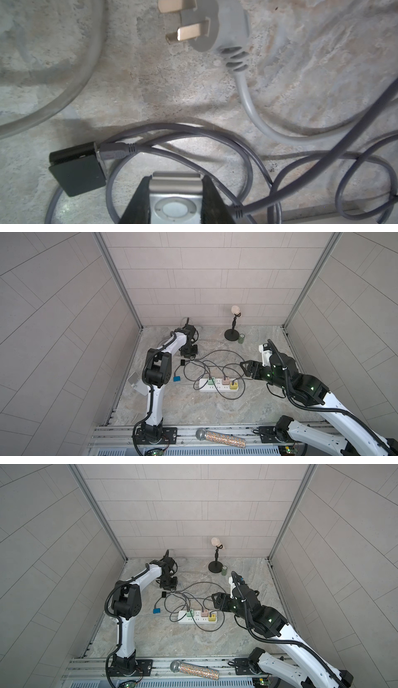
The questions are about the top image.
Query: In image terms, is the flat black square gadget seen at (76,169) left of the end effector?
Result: yes
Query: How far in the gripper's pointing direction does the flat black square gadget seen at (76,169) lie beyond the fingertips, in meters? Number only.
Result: 0.013
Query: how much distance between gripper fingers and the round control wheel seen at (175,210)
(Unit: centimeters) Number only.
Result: 1.8
